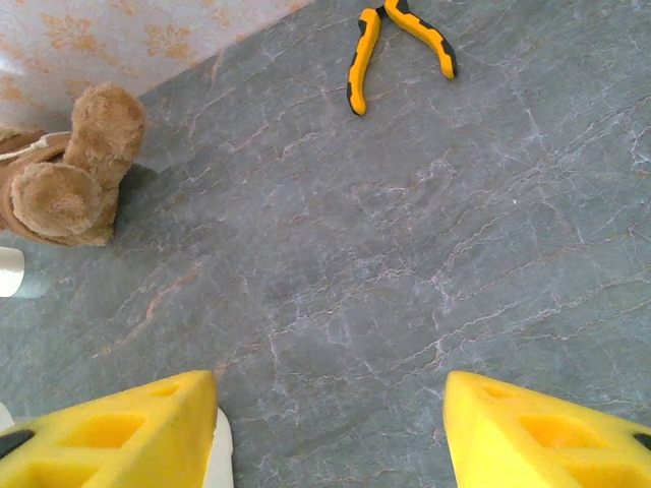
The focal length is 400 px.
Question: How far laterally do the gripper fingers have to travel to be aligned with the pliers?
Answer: right 73 mm

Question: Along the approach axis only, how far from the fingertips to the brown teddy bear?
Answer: 251 mm

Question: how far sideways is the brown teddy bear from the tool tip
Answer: left 224 mm

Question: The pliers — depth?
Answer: 310 mm

